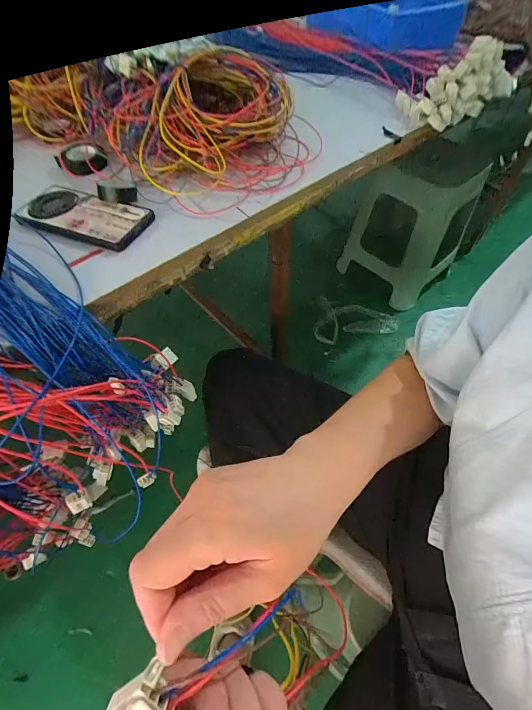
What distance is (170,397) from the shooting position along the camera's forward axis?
43.1cm

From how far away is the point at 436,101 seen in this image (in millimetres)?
567

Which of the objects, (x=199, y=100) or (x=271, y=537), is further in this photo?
(x=199, y=100)

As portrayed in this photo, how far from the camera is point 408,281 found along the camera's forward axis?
1.326 m

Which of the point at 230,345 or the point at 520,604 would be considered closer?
the point at 520,604

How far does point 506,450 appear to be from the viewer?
0.770 ft

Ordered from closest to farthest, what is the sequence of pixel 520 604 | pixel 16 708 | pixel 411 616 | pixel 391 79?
pixel 520 604, pixel 411 616, pixel 391 79, pixel 16 708

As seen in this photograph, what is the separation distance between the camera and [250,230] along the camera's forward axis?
43.6 cm

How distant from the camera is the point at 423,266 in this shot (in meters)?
1.268

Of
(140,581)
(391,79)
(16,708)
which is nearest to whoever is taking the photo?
(140,581)

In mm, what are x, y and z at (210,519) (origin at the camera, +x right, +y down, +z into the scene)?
(-27, 78, 164)

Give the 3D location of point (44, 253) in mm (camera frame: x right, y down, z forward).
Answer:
(-254, -116, 397)

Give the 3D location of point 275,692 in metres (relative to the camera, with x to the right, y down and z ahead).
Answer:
(0.005, 0.176, 0.181)

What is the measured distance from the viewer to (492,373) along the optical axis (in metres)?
0.246

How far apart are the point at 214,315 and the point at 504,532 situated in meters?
0.865

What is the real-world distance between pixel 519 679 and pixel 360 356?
3.567 ft

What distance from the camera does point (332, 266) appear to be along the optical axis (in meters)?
1.410

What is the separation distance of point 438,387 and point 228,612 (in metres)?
0.254

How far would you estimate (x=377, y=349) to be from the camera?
126.5 centimetres

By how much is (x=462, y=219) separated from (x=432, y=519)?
1124 millimetres

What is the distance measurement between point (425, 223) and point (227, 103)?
2.399 ft

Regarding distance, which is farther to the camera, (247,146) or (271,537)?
(247,146)

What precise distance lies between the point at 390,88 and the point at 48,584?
1.285 meters
